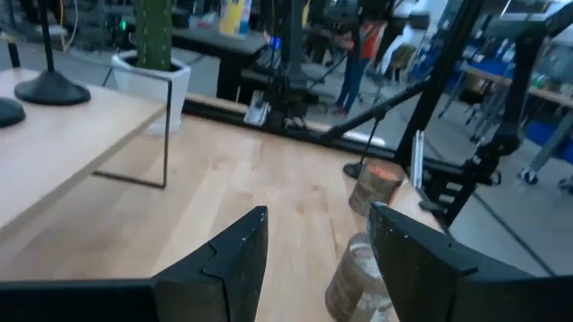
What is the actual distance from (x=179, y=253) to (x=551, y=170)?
5.773 meters

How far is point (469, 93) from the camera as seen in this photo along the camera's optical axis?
5.038 m

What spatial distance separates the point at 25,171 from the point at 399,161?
0.793 meters

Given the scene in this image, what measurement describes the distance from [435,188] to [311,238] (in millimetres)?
559

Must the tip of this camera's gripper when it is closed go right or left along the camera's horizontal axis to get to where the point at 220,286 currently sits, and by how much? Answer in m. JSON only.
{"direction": "left", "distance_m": 0.024}

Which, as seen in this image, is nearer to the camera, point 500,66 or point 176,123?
point 176,123

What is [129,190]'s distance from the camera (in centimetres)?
44.6

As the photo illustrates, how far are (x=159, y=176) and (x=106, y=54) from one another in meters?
4.045

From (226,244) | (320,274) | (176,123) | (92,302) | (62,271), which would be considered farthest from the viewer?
(176,123)

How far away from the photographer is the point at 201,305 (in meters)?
0.049

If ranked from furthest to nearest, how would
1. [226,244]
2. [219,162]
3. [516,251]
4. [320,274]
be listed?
[516,251]
[219,162]
[320,274]
[226,244]

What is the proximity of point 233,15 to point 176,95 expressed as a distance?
0.643 m

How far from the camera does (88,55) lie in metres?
3.511

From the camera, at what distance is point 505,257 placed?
2.167 meters

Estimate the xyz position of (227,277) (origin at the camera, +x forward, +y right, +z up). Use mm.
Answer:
(61, -13, -24)

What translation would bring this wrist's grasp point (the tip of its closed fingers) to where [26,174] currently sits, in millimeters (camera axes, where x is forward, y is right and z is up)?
(104, -205, 11)

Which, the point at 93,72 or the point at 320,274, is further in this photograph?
the point at 93,72

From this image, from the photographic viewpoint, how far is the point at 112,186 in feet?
1.458

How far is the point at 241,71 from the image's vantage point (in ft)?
3.476

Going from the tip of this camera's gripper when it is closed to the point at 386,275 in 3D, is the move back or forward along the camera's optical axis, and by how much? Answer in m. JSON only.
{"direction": "back", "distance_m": 0.019}

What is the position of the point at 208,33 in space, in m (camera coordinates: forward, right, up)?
(1.109, -0.310, 0.503)

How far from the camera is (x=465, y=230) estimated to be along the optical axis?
2370 mm

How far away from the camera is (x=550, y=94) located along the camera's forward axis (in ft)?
10.945

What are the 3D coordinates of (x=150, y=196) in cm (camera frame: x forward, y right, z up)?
(44.6, -21.3, -5.0)

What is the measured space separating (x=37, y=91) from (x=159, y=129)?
30.1 centimetres

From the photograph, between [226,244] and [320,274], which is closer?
[226,244]

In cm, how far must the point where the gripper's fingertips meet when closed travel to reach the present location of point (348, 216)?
44.1
